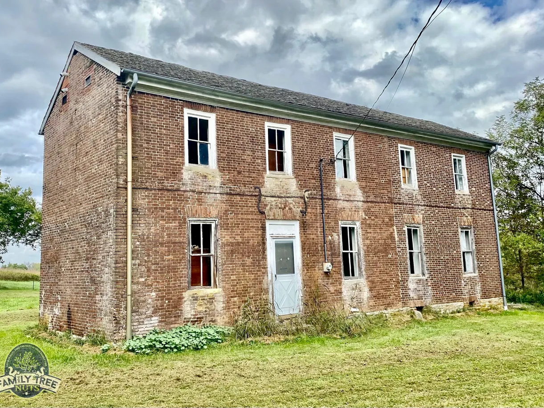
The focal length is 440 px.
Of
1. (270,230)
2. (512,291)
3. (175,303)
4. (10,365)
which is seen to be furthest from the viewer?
(512,291)

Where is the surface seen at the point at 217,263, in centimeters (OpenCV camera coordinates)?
(-136, 148, 1090)

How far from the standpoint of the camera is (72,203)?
1177 centimetres

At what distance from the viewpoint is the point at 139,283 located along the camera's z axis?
9.77 m

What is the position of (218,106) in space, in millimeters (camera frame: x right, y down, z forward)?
(-1411, -2584, 11613)

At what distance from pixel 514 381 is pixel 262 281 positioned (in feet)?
20.5

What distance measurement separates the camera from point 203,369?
301 inches

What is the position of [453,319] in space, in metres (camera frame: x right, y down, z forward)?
(5.70, 3.64, 13.86)

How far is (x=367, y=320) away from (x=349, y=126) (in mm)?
6052

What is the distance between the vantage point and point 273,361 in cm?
819

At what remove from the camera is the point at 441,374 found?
7.18 meters

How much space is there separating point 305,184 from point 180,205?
12.9ft

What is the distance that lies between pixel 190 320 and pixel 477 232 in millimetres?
11682

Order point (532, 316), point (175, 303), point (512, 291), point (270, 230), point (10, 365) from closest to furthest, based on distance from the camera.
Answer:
point (10, 365), point (175, 303), point (270, 230), point (532, 316), point (512, 291)

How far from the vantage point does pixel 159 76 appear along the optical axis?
407 inches

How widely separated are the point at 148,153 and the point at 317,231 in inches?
207

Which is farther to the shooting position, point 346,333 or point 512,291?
point 512,291

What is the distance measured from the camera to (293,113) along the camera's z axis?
1292 cm

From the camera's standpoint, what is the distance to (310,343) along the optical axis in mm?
9979

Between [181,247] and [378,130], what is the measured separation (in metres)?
7.88

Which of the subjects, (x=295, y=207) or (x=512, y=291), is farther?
(x=512, y=291)

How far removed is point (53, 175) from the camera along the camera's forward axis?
13.0 metres

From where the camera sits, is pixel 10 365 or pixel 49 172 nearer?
pixel 10 365
